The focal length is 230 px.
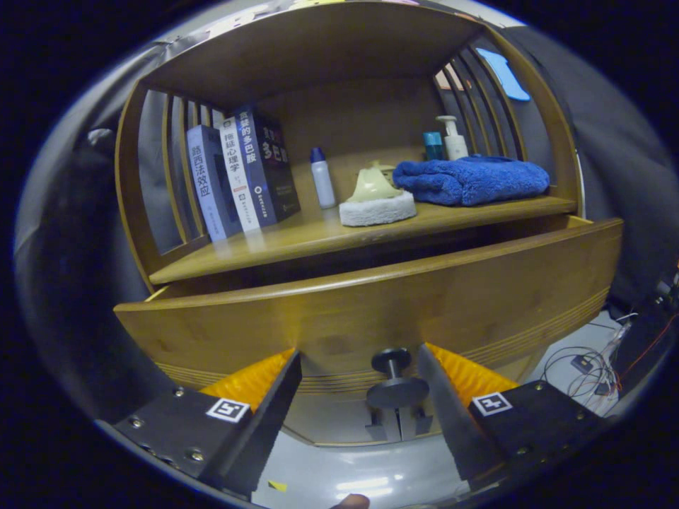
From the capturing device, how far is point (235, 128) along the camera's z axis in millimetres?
325

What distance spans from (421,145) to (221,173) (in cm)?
43.4

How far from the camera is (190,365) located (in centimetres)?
16.1

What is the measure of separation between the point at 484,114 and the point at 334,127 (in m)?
0.33

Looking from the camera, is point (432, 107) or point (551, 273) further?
point (432, 107)

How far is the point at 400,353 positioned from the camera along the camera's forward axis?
0.434ft

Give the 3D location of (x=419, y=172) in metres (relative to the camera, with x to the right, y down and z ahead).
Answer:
(0.099, -0.120, 0.264)

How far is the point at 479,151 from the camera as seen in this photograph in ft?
1.17

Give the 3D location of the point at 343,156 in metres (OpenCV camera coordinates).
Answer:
(0.004, -0.256, 0.486)

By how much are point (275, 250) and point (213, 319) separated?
91mm

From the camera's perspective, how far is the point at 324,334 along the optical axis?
0.14m

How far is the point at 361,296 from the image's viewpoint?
12.6 centimetres

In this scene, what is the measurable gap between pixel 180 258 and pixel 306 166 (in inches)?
13.91

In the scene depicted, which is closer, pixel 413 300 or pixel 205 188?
pixel 413 300

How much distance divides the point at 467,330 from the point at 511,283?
4.7 centimetres

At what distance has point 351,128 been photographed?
0.46 meters

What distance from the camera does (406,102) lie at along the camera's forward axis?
42.6cm

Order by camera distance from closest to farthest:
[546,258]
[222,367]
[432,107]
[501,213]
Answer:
[546,258], [222,367], [501,213], [432,107]

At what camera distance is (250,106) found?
1.025 feet

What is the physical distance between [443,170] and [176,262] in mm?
368

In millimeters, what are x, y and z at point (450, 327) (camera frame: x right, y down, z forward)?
(71, 54, 131)

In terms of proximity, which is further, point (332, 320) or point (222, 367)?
point (222, 367)

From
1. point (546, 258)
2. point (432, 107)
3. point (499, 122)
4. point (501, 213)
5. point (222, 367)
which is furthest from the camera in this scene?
point (432, 107)
